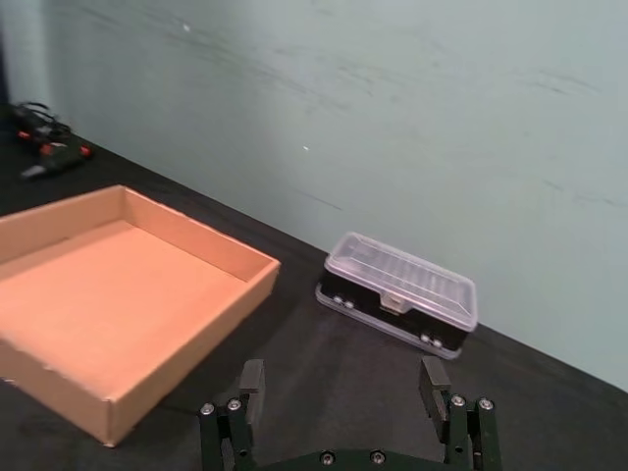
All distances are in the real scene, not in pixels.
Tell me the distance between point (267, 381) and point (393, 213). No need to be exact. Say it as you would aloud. Forty-nine centimetres
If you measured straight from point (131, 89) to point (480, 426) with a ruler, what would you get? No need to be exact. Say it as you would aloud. Ninety-eight centimetres
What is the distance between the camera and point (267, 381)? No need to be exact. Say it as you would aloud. Thirty centimetres
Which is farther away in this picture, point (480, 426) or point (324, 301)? Point (324, 301)
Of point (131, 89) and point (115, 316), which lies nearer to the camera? Point (115, 316)
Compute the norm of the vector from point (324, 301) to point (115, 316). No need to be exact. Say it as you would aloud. Nineteen centimetres
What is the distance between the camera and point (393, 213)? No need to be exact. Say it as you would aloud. Seventy-three centimetres
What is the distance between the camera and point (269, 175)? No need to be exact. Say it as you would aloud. Eighty-one centimetres
